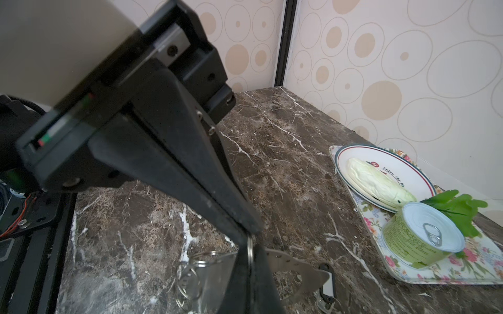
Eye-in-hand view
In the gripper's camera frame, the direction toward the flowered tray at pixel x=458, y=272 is down.
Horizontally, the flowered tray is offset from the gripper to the right.
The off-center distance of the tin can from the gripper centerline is 24 centimetres to the right.
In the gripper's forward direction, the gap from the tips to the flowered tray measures 10 centimetres.
